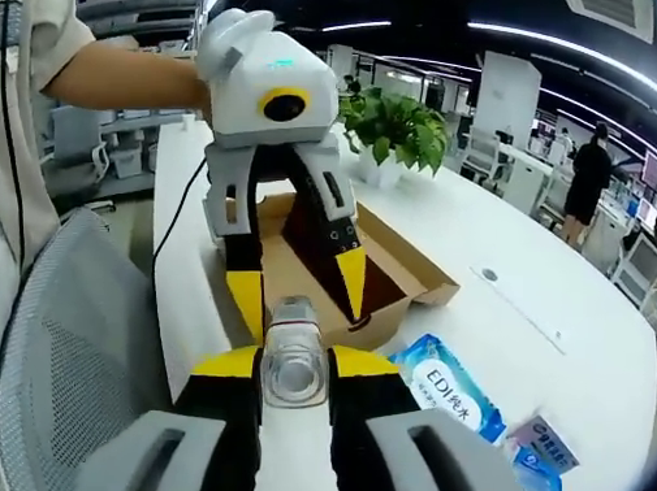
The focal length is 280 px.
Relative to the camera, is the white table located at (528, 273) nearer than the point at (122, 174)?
Yes

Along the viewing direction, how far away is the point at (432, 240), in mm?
601 millimeters, roughly.

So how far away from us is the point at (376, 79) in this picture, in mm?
The camera is 5557 millimeters from the point at (376, 79).

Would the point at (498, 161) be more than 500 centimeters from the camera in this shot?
No

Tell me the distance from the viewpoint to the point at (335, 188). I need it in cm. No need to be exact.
Maybe 18 centimeters.

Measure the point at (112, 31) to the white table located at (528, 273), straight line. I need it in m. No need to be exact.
Straight line: 4.08 meters.

